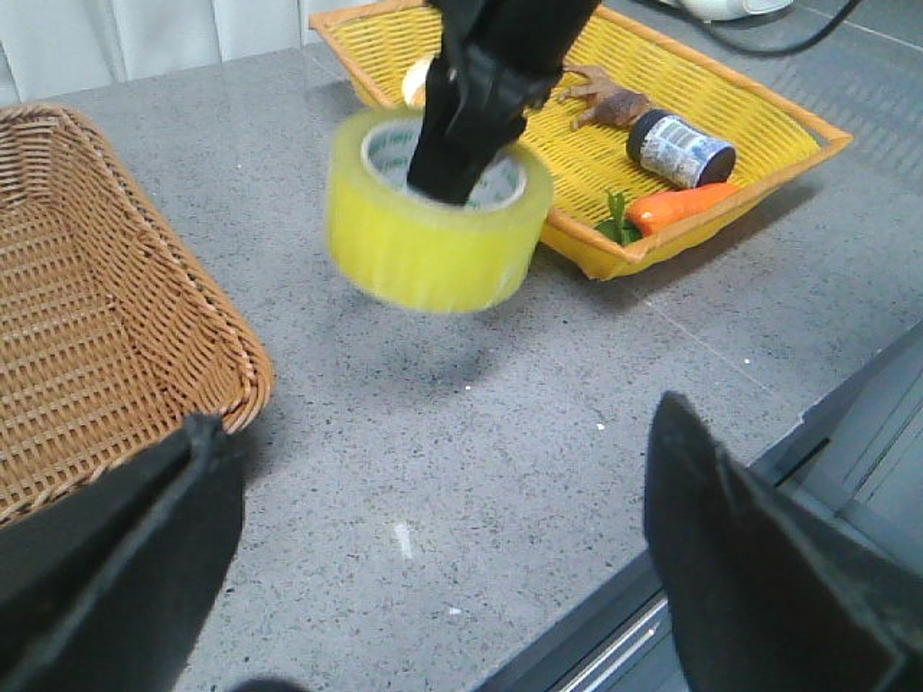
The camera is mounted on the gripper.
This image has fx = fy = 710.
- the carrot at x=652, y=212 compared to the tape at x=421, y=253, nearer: the tape
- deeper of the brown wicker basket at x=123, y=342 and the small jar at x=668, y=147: the small jar
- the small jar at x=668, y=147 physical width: 4 cm
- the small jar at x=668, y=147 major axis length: 9 cm
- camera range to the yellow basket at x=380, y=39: 66 cm
